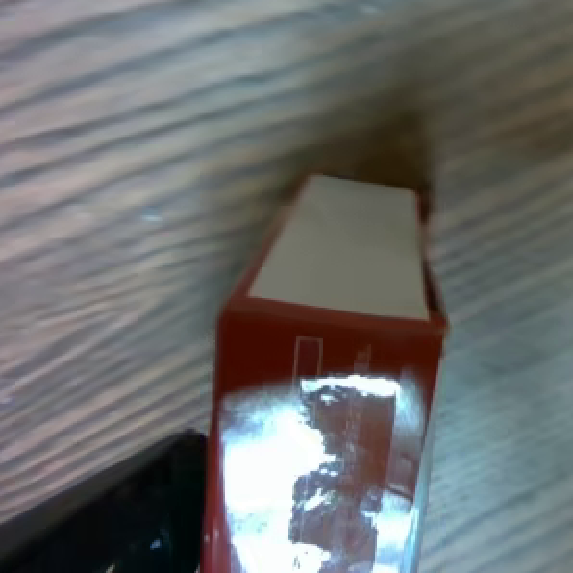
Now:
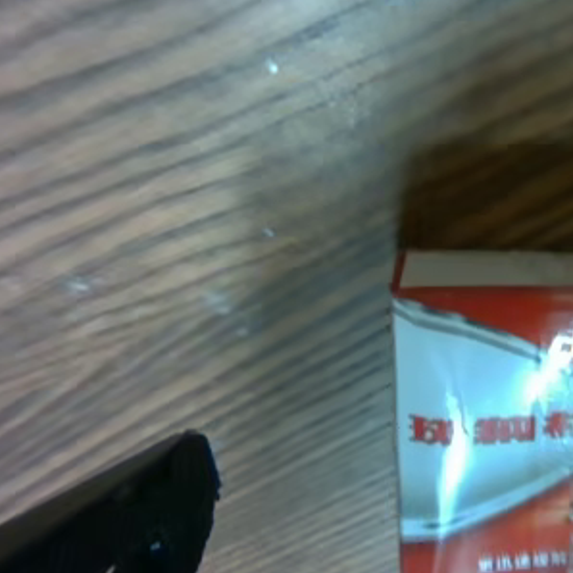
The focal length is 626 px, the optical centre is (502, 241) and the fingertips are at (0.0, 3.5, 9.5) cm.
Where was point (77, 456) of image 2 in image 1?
[127, 394]
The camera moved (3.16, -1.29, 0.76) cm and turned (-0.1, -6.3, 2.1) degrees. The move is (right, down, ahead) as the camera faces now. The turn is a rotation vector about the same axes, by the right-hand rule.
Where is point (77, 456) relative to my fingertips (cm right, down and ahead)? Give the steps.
Same point in image 1: (127, 394)
Lens distortion: small
Without the rotation = (127, 394) rotated by (0.1, 6.3, -2.1) degrees = (221, 396)
Parallax in x = 221 − 77 = 144 px
Pixels from centre = 221 − 502 = -281 px
Depth = (focal length × move right − pixels from centre × move ahead) / parallax = (626 × 3.16 − (-281) × 0.76) / 144 = (1978.16 − (-213.56)) / 144 = 2191.72 / 144 = 15.2 cm
Right of the camera = (x − centre x) × depth / focal length = (77 − 502) × 15.2 / 626 = -10.3 cm
Down from the camera = (y − centre y) × depth / focal length = (456 − 241) × 15.2 / 626 = 5.2 cm
From the fingertips = (right, down, depth) − fingertips = (-10.3, 5.2, 15.2) − (0.0, 3.5, 9.5) = (-10.3, 1.7, 5.7) cm
Between the fingers? no
